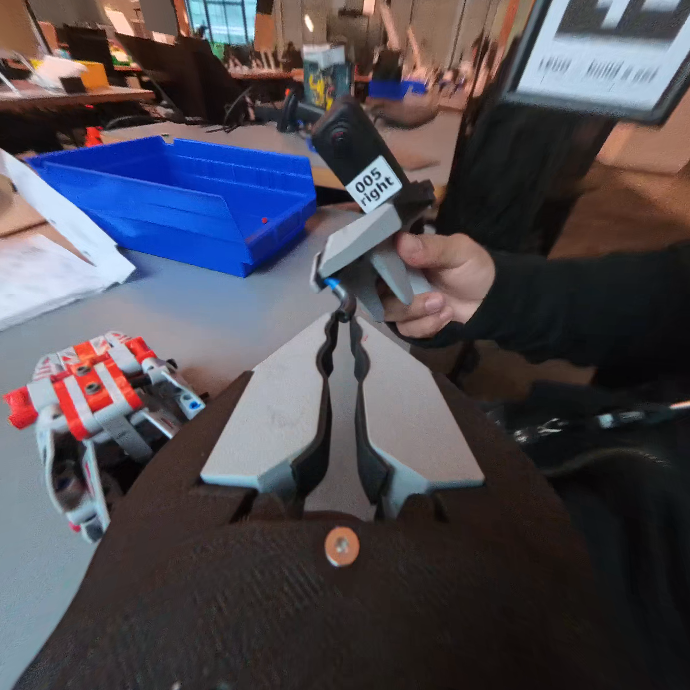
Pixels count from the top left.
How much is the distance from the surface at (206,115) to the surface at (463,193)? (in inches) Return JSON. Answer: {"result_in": 32.0}
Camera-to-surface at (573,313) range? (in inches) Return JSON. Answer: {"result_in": 10.2}
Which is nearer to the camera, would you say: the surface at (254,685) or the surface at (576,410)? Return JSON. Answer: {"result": "surface at (254,685)"}
